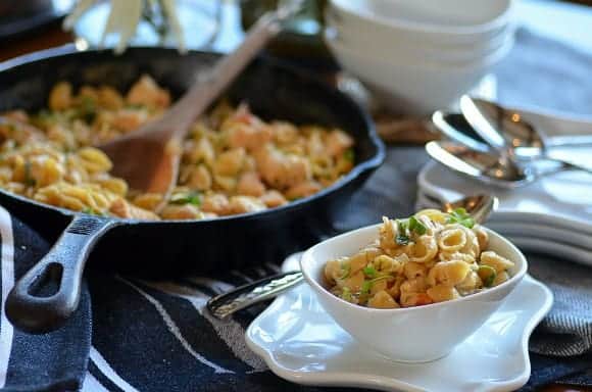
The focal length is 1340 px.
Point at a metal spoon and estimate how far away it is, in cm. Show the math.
Position in the image: (296, 278)
Endpoints: (208, 310), (496, 198)
Apparent span = sqrt((496 - 208)**2 + (310 - 198)**2) = 309 px
Actual span ~ 18.8 cm
Depth = focal length * actual span / apparent span = 1340 * 18.8 / 309 = 81.5 cm
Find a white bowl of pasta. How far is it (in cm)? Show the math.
Position in the image: (410, 272)
Endpoints: (312, 288), (523, 276)
Apparent span = sqrt((523 - 312)**2 + (288 - 276)**2) = 211 px
Actual span ~ 11.7 cm
Depth = focal length * actual span / apparent span = 1340 * 11.7 / 211 = 74.3 cm
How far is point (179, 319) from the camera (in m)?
0.82
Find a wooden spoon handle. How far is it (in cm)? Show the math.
Position in the image: (227, 69)
Endpoints: (174, 135), (294, 7)
Apparent span = sqrt((294 - 174)**2 + (135 - 7)**2) = 175 px
Actual span ~ 13.7 cm
Depth = focal length * actual span / apparent span = 1340 * 13.7 / 175 = 104.9 cm
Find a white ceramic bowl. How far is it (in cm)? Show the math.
Position in the image: (412, 321)
Endpoints: (312, 290), (490, 314)
Apparent span = sqrt((490 - 312)**2 + (314 - 290)**2) = 180 px
Actual span ~ 9.9 cm
Depth = focal length * actual span / apparent span = 1340 * 9.9 / 180 = 73.7 cm
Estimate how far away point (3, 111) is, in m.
1.02
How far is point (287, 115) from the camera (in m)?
1.08
